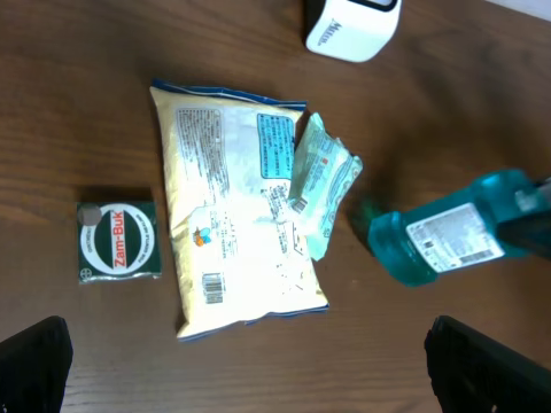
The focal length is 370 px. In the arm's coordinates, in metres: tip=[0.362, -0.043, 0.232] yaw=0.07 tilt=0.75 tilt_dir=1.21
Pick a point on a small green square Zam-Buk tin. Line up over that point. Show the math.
Small green square Zam-Buk tin: pixel (116, 224)
Going straight down, the gripper lands at: (140, 301)
Gap right in the image: about -0.025 m
Gap up in the image: about 0.060 m
Image right, in the arm's axes = (cos(yaw), sin(yaw)) = (cos(0.07), sin(0.07)) = (0.998, 0.070)
Image up, in the arm's axes = (-sin(yaw), cos(yaw)) = (-0.070, 0.998)
Move = gap right * image right + gap up * image up = -0.025 * (0.998, 0.070) + 0.060 * (-0.070, 0.998) = (-0.029, 0.058) m
New position = tip + move = (0.362, -0.043) + (-0.029, 0.058) = (0.333, 0.015) m
Distance to move = sqrt((-0.029)^2 + 0.058^2) = 0.065 m
Lined up to begin with (within 0.02 m)? 0.065 >= 0.02, so no
